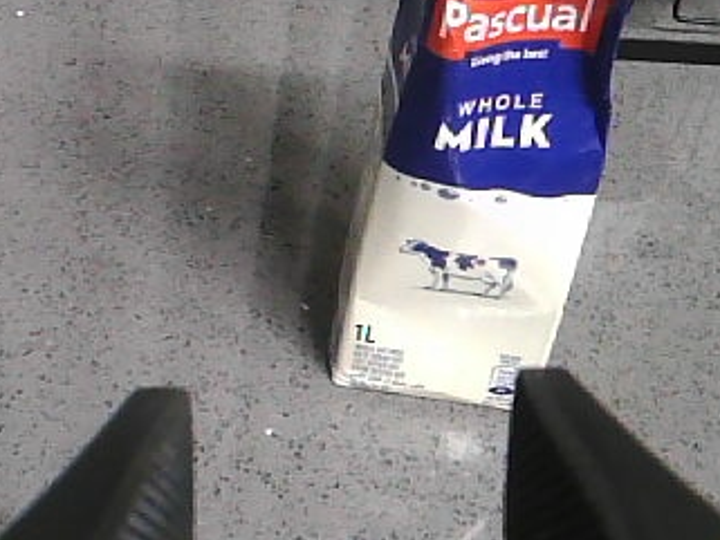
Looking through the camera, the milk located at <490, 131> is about 0.32 m away.
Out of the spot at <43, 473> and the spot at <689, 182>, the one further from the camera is the spot at <689, 182>.
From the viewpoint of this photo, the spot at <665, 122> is 0.57 m away.
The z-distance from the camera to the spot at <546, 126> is 0.32 m.
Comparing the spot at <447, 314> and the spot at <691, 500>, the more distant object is the spot at <447, 314>.
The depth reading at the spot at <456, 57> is 0.30 m.
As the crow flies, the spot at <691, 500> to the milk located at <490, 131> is 0.24 m.
